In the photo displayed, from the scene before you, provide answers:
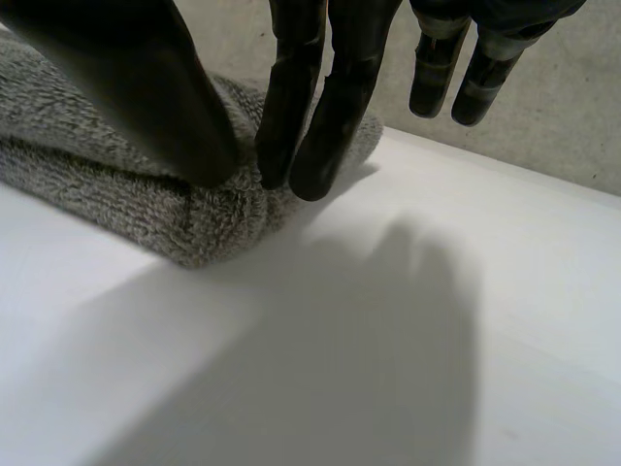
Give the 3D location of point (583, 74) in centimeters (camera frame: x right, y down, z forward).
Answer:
(36.5, -20.5, 50.0)

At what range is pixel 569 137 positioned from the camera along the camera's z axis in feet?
1.719

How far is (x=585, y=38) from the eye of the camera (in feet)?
1.608

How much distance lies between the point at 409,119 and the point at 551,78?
0.648ft

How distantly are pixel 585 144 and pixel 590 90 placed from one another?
0.069m

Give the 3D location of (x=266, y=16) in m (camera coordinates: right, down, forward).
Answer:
(-0.074, -0.388, 0.690)

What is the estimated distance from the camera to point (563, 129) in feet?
1.722

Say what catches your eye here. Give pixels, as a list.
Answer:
- towel (97,184)

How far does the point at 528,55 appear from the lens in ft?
1.713

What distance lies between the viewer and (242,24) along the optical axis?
718mm

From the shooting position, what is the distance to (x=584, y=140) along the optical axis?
1.695 ft

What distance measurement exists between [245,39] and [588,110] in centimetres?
57.5

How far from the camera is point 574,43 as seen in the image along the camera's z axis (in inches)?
19.52

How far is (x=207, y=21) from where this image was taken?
754mm
